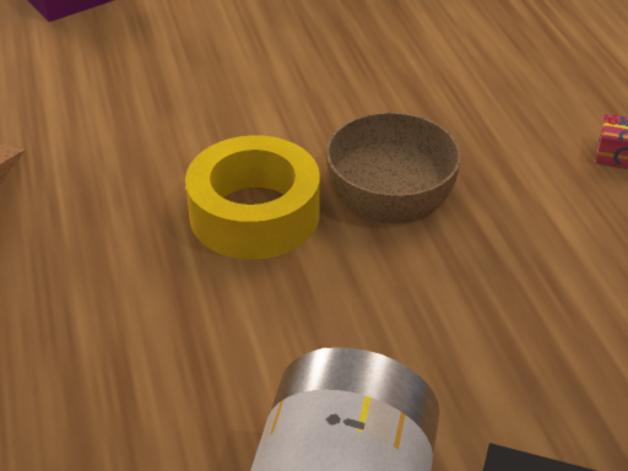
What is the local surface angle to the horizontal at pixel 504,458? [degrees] 0°
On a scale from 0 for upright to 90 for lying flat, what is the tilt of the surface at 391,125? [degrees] 6°
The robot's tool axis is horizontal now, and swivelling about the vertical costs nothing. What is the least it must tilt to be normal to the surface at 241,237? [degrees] 0°
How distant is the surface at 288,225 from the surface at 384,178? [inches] 2.1 inches
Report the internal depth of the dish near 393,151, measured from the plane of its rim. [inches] 0.5 inches
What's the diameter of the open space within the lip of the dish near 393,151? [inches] 1.9 inches
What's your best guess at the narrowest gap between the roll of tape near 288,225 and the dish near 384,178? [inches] 0.2 inches
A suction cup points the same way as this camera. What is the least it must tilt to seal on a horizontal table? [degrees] 47°
